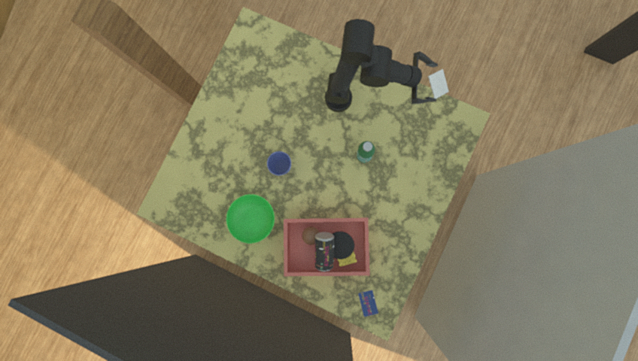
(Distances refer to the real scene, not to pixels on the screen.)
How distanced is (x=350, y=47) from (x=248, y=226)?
0.775m

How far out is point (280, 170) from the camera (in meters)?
1.419

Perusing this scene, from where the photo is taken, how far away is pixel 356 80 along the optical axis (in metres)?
1.445

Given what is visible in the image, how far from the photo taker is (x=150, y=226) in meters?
2.384

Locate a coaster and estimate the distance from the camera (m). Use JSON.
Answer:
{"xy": [342, 245], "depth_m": 1.324}

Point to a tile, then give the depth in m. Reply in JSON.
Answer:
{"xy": [438, 83], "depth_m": 1.166}

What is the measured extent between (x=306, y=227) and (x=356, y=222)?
186 mm

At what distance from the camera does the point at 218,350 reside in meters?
1.286

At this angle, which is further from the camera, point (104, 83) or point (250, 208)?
point (104, 83)

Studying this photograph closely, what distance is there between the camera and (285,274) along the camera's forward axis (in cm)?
130.8

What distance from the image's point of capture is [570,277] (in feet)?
3.427

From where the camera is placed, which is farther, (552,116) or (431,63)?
(552,116)

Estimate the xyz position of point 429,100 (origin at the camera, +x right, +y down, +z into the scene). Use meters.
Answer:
(0.335, -0.244, 1.131)

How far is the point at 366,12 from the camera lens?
2457 millimetres

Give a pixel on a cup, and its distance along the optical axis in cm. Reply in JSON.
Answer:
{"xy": [279, 163], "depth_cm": 142.2}

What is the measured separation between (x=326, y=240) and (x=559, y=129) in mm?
1883

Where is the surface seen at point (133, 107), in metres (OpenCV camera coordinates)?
(-1.233, -0.483, 2.473)

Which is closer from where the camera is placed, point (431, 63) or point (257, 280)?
point (431, 63)

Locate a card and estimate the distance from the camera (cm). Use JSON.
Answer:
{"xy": [368, 303], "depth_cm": 135.4}

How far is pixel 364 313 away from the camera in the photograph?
135.1 cm

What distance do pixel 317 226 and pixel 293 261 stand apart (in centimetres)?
15.7
